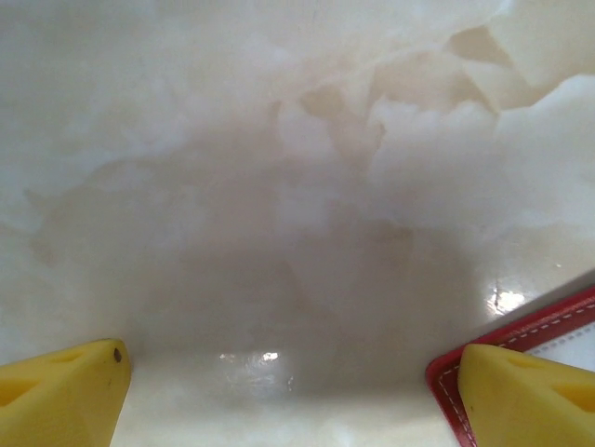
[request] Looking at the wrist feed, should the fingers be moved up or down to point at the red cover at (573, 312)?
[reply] Shift up.
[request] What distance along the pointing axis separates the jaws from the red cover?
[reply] I'd say 0.6 centimetres.
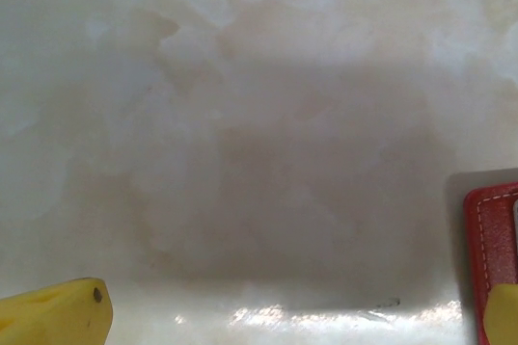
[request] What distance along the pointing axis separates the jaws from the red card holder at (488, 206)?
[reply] I'd say 2.9 centimetres.
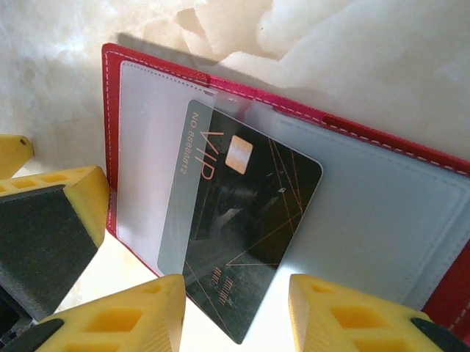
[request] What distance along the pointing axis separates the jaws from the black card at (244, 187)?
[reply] I'd say 2.0 centimetres.
